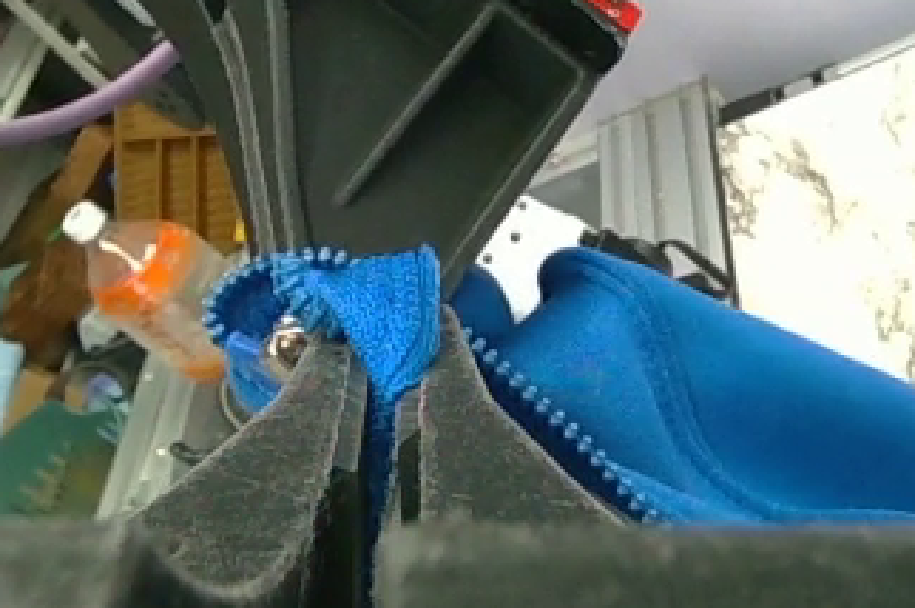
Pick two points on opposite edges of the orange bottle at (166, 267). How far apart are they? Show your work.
Physical size ≈ 9.7 cm
Edge pixels: (119, 328), (192, 234)
Apparent size = √((192 - 119)² + (328 - 234)²) = 119 px
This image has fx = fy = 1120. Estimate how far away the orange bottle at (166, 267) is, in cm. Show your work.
Distance from the camera = focal length × physical size / apparent size = 1120 × 9.7 / 119 = 91.3 cm
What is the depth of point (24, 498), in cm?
145.5
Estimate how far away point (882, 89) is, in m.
0.745
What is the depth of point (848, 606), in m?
0.032
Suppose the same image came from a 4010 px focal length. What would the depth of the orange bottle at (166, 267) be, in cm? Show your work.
Distance from the camera = focal length × physical size / apparent size = 4010 × 9.7 / 119 = 326.9 cm
